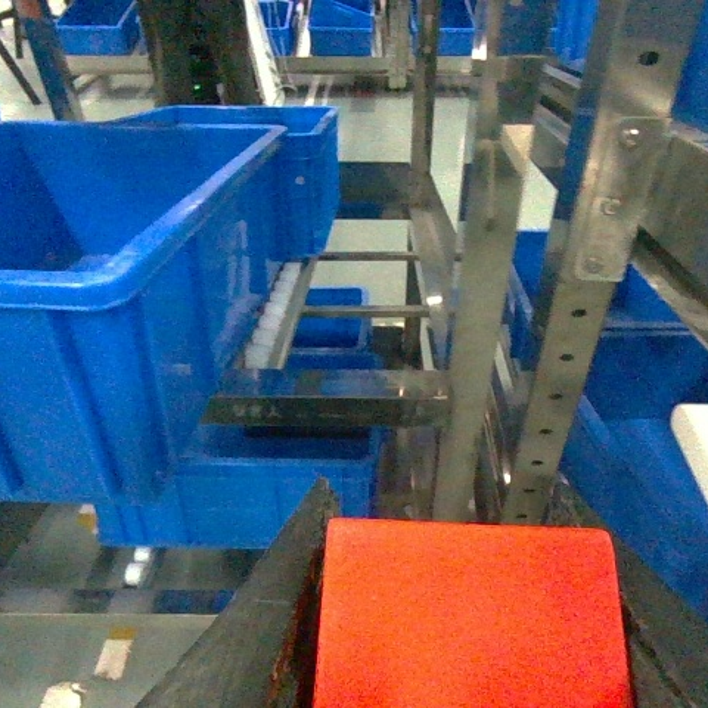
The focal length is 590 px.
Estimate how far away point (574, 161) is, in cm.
44.3
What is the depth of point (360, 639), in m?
0.066
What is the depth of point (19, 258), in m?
0.704
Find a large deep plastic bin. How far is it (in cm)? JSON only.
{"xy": [28, 357], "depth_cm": 32.4}
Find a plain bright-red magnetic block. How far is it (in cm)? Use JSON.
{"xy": [452, 615], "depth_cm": 6.7}
